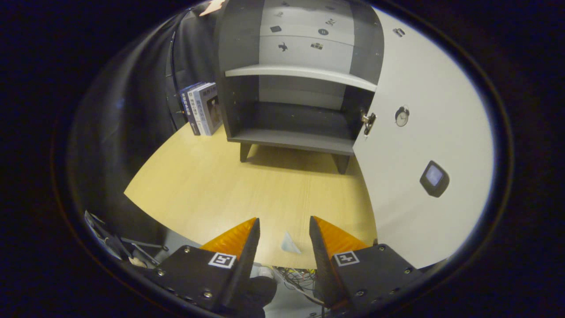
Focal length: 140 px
Estimate how far from the lens the surface at 268,123 is. In mm, please. I'd say 423 millimeters.
Point to a wooden table. If it isn't there, say "not visible". 212,185
What is the Euclidean distance between the dark grey cabinet at 291,140 and the surface at 247,137 in mm? If it isn't there, say "not visible". I'd say 114 millimeters.
quick q: the surface at 261,61 under 920 millimeters from the cam? yes
